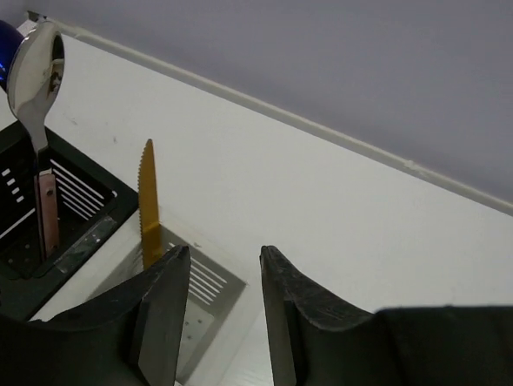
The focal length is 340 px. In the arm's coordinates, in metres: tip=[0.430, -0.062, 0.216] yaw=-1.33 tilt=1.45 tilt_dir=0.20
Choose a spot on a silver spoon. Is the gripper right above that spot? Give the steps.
Silver spoon: at (35, 77)
Going straight down, the gripper lands at: (170, 342)
Error right in the image ≈ -0.115 m
Error up in the image ≈ 0.118 m
Image right, in the arm's axes = (cos(yaw), sin(yaw)) = (cos(-1.33), sin(-1.33)) = (0.238, -0.971)
Image up, in the arm's axes = (-sin(yaw), cos(yaw)) = (0.971, 0.238)
Move = error right × image right + error up × image up = -0.115 × (0.238, -0.971) + 0.118 × (0.971, 0.238) = (0.087, 0.140) m
Goal = tip + move = (0.430, -0.062) + (0.087, 0.140) = (0.517, 0.078) m
Length of the move = √(0.087² + 0.140²) = 0.165 m
Lined up (within 0.02 m)? 0.165 ≥ 0.02, so no
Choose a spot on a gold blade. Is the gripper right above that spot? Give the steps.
Gold blade: at (150, 230)
Going straight down, the gripper lands at: (170, 342)
Error right in the image ≈ -0.032 m
Error up in the image ≈ 0.043 m
Image right, in the arm's axes = (cos(yaw), sin(yaw)) = (cos(-1.33), sin(-1.33)) = (0.238, -0.971)
Image up, in the arm's axes = (-sin(yaw), cos(yaw)) = (0.971, 0.238)
Move = error right × image right + error up × image up = -0.032 × (0.238, -0.971) + 0.043 × (0.971, 0.238) = (0.034, 0.041) m
Goal = tip + move = (0.430, -0.062) + (0.034, 0.041) = (0.464, -0.021) m
Length of the move = √(0.034² + 0.041²) = 0.053 m
Lined up (within 0.02 m)? 0.053 ≥ 0.02, so no
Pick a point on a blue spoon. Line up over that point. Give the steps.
Blue spoon: at (0, 39)
Going straight down, the gripper lands at: (170, 342)
Error right in the image ≈ -0.138 m
Error up in the image ≈ 0.136 m
Image right, in the arm's axes = (cos(yaw), sin(yaw)) = (cos(-1.33), sin(-1.33)) = (0.238, -0.971)
Image up, in the arm's axes = (-sin(yaw), cos(yaw)) = (0.971, 0.238)
Move = error right × image right + error up × image up = -0.138 × (0.238, -0.971) + 0.136 × (0.971, 0.238) = (0.099, 0.166) m
Goal = tip + move = (0.430, -0.062) + (0.099, 0.166) = (0.529, 0.104) m
Length of the move = √(0.099² + 0.166²) = 0.193 m
Lined up before moving (within 0.02 m)? 0.193 ≥ 0.02, so no
